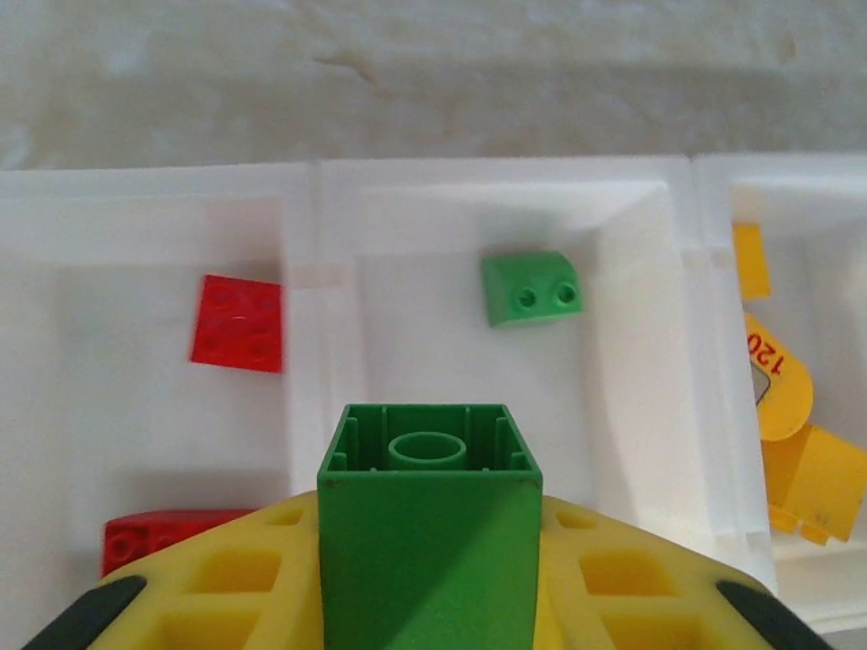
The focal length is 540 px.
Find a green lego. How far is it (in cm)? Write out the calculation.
Position in the image: (428, 497)
Edge pixels: (320, 527), (539, 527)
Apparent size = 539 - 320 = 219 px
Real size ~ 3.0 cm
Distance = focal length * real size / apparent size = 540 * 3.0 / 219 = 7.4 cm
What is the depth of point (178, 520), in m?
0.198
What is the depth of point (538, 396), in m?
0.237
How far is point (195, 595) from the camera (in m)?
0.060
